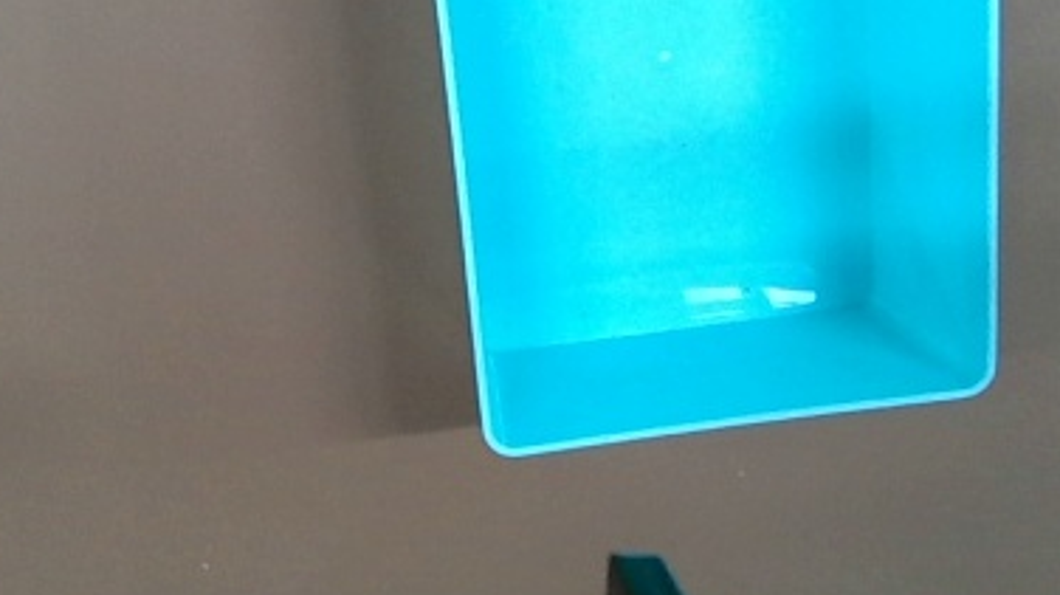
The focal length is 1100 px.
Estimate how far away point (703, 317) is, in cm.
60.2
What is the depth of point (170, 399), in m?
0.606
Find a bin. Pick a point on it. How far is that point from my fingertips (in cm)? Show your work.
Where the fingertips would meet: pixel (298, 576), depth ≈ 16.4 cm
Bin: pixel (931, 63), depth ≈ 51.3 cm
Ahead = object depth - fingertip depth = 51.3 - 16.4 = 34.9 cm
Right of the fingertips ≈ 27.6 cm
Down from the fingertips ≈ -11.5 cm
Total distance = sqrt(ahead^2 + right^2 + down^2) = sqrt(34.9^2 + 27.6^2 + (-11.5)^2) = 46.0 cm
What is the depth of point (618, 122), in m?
0.578
